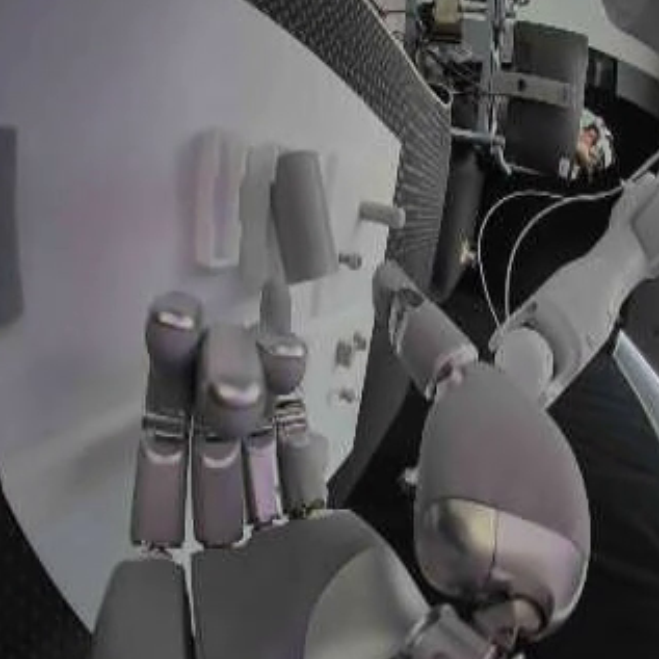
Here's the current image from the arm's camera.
I'm curious how wide the bars at (304, 208) is. Answer in m. Tell me briefly. Answer: Edge to edge, the bars at (304, 208) span 0.032 meters.
Range to the bars at (304, 208)? Answer in m. Use a full sentence. Answer: The distance from the camera to the bars at (304, 208) comes out to 0.146 meters.
